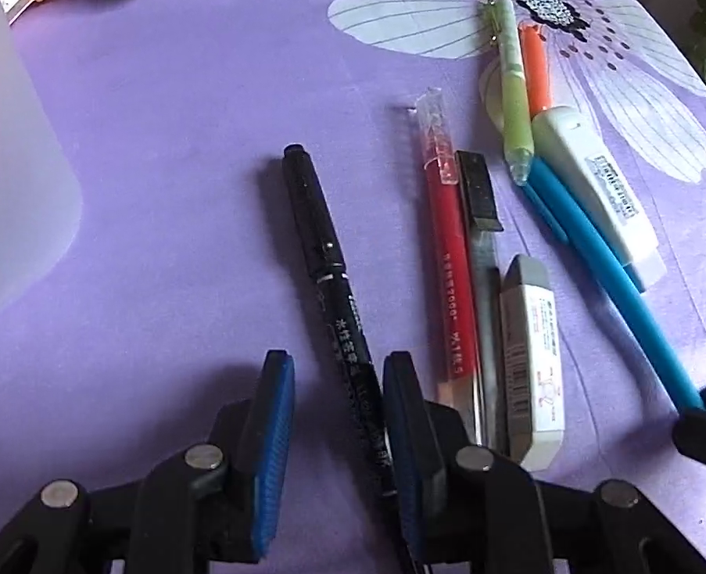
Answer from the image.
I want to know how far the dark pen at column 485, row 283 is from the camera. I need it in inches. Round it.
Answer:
6 in
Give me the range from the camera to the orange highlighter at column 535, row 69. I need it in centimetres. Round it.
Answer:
19 cm
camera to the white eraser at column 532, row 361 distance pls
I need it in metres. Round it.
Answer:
0.13 m
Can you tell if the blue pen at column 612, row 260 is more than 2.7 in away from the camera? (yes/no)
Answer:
yes
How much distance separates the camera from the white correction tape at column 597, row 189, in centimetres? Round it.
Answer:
16 cm
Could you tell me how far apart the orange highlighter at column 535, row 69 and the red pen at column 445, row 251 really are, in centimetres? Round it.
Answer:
11 cm
